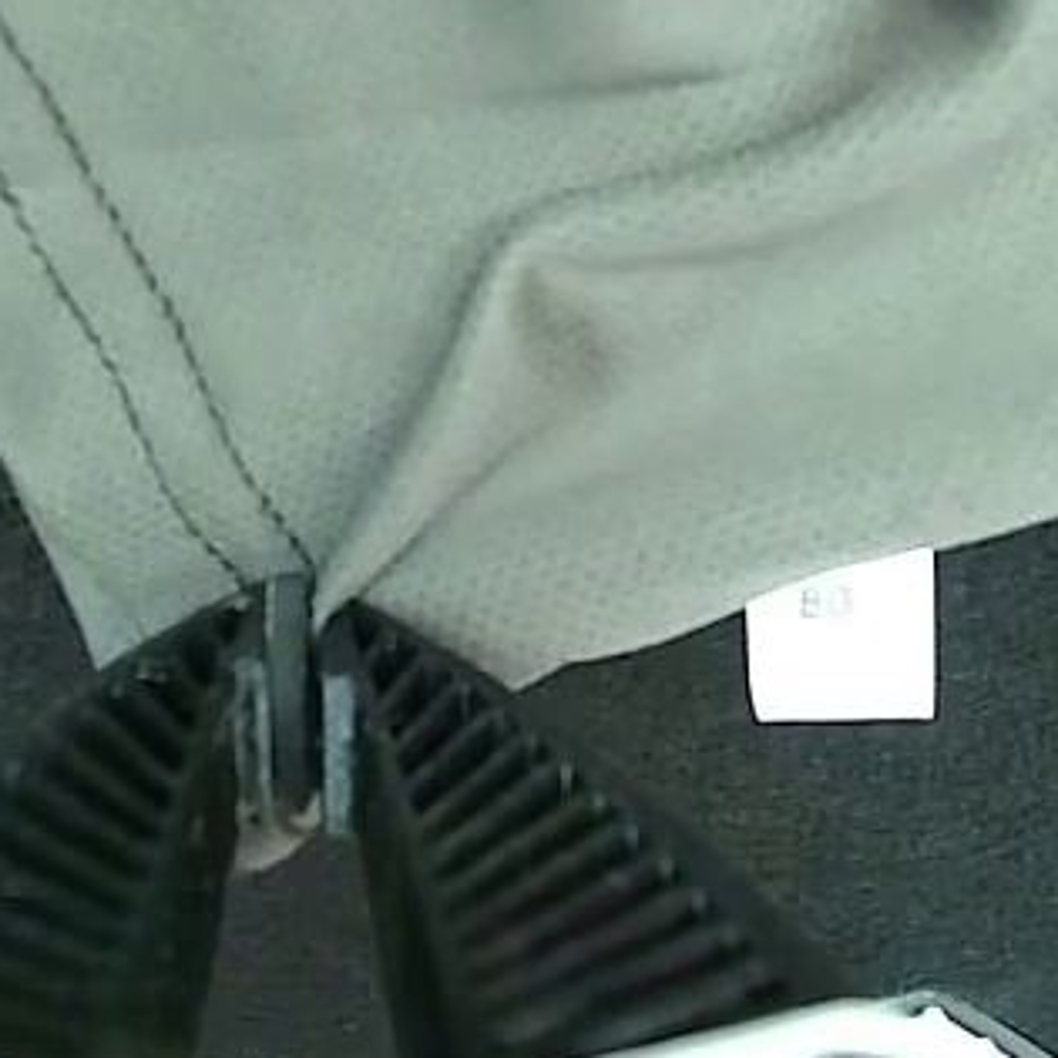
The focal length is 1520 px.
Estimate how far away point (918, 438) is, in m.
0.17
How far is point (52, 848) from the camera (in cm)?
11.8
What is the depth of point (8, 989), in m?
0.10
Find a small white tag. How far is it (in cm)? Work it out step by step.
Pixel: (844, 636)
Edge pixels: (746, 641), (934, 634)
Size in pixels = √((934 − 746)² + (641 − 634)²) = 188 px
True size ≈ 2.2 cm
Distance from the camera = focal length × true size / size in pixels = 1520 × 2.2 / 188 = 17.8 cm
